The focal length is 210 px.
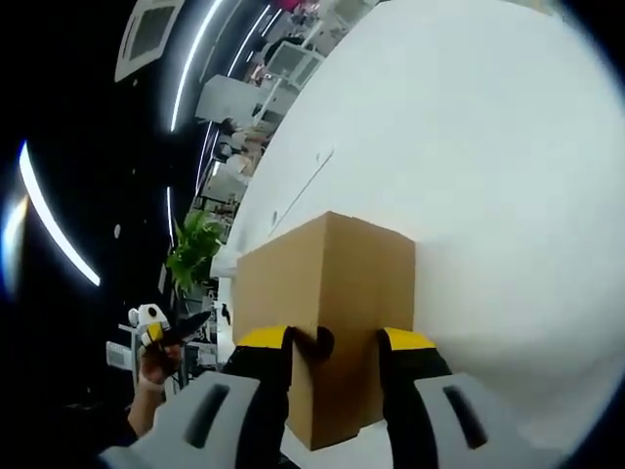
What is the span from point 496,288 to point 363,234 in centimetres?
10.2

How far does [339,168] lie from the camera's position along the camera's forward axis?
306 mm

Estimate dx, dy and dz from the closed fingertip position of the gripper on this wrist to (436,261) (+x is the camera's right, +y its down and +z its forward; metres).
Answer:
(0.078, -0.036, 0.021)

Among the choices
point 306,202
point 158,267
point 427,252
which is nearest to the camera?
point 427,252

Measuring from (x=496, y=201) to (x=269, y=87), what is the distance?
5513 mm

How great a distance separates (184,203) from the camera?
4773mm

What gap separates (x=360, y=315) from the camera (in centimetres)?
10.8

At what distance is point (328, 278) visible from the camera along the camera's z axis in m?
0.103

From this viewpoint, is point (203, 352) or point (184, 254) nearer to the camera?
point (184, 254)

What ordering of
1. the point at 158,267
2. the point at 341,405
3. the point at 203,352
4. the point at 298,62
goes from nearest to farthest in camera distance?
the point at 341,405 < the point at 298,62 < the point at 203,352 < the point at 158,267

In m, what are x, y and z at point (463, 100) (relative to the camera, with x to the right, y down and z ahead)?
(0.136, -0.137, 0.134)

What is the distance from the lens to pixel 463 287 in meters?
0.123

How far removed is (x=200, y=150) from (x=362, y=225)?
19.990 feet

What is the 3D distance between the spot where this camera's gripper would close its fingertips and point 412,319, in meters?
0.065

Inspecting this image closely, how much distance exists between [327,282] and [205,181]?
6.288m

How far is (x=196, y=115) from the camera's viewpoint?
378.1 centimetres

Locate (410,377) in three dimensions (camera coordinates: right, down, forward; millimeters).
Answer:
(33, 55, 62)

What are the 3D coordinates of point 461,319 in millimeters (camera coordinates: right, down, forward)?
(99, 60, 117)

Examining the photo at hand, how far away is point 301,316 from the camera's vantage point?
108 mm

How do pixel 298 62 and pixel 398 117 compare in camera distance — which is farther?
pixel 298 62

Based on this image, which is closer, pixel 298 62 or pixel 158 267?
pixel 298 62

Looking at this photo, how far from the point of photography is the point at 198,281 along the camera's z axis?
69.9 cm

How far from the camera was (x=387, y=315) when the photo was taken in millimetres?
121

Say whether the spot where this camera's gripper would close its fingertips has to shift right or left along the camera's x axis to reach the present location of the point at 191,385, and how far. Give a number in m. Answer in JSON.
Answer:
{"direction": "left", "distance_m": 0.060}

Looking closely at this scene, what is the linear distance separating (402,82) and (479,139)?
16.3cm

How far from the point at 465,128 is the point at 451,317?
162 mm

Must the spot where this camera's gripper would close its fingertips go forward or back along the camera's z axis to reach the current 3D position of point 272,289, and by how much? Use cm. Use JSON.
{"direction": "forward", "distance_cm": 2.5}
